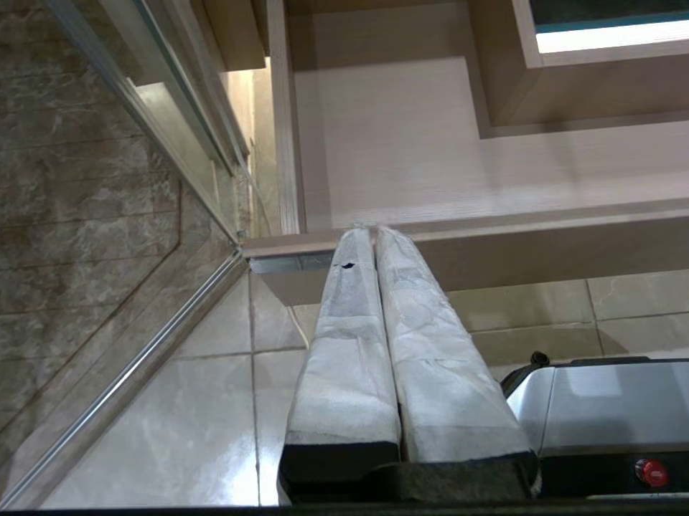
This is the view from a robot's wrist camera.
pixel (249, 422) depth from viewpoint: 0.741 meters
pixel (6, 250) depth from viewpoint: 0.795 meters
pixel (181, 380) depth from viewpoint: 0.755 meters
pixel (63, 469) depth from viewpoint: 0.701 meters
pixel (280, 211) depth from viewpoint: 0.442 meters
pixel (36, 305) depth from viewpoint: 0.767 meters
